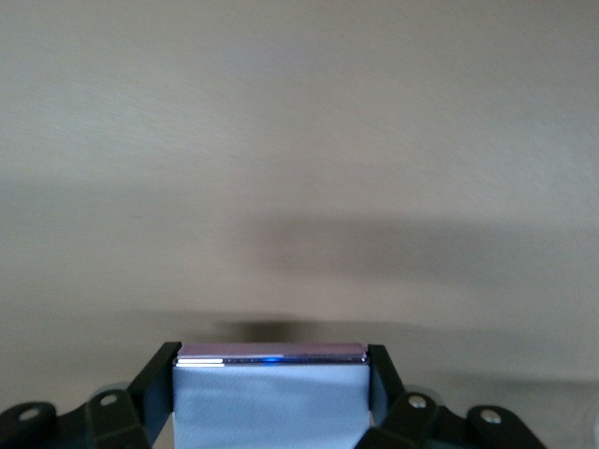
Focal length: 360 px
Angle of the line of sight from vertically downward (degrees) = 6
